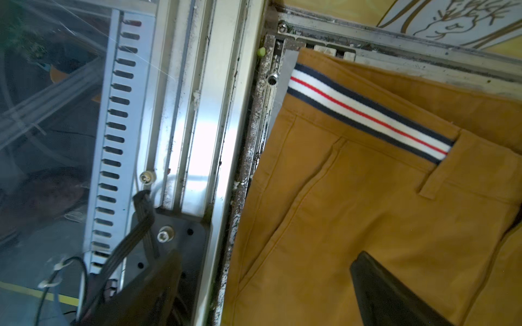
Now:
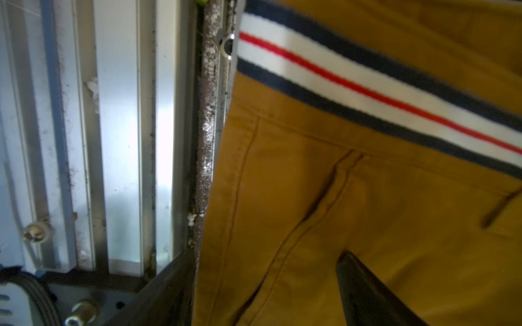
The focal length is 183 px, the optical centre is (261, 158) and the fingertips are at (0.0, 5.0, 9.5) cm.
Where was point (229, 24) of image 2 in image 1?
[272, 67]
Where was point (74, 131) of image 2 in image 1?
[181, 119]
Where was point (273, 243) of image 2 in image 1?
[294, 189]
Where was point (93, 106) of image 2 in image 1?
[193, 106]
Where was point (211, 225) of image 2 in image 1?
[258, 177]
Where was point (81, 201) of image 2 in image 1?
[174, 162]
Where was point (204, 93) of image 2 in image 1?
[255, 105]
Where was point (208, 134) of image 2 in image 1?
[254, 130]
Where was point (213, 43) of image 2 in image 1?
[264, 77]
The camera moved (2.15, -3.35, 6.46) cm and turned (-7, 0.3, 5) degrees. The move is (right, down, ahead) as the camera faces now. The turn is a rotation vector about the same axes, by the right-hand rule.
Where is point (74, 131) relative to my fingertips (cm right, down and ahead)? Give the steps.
Same point in image 1: (181, 119)
Lens distortion: small
Without the rotation = (181, 119) rotated by (7, -0.3, -5) degrees = (173, 102)
Parallax in x = 173 - 74 = 99 px
Pixels from centre = 173 - 261 = -88 px
Depth = (focal length * move right - pixels from centre * move ahead) / parallax = (183 * 2.15 - (-88) * 6.46) / 99 = (393.45 - (-568.48)) / 99 = 961.93 / 99 = 9.7 cm
Right of the camera: about -10.0 cm
Down from the camera: about -1.3 cm
From the fingertips = (right, down, depth) - fingertips = (-10.0, -1.3, 9.7) - (0.0, 5.0, 9.5) = (-10.0, -6.3, 0.2) cm
Between the fingers? no
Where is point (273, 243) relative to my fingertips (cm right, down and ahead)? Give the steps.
Same point in image 1: (294, 189)
Lens distortion: small
Without the rotation = (294, 189) rotated by (7, -0.3, -5) degrees = (294, 163)
Parallax in y = 163 - 243 = -80 px
Pixels from centre = 163 - 158 = 5 px
Depth = (focal length * move down - pixels from centre * move ahead) / parallax = (183 * (-3.35) - 5 * 6.46) / (-80) = (-613.05 - 32.3) / (-80) = -645.35 / (-80) = 8.1 cm
Right of the camera: about 0.5 cm
Down from the camera: about 3.5 cm
From the fingertips = (right, down, depth) - fingertips = (0.5, 3.5, 8.1) - (0.0, 5.0, 9.5) = (0.5, -1.5, -1.4) cm
Between the fingers? no
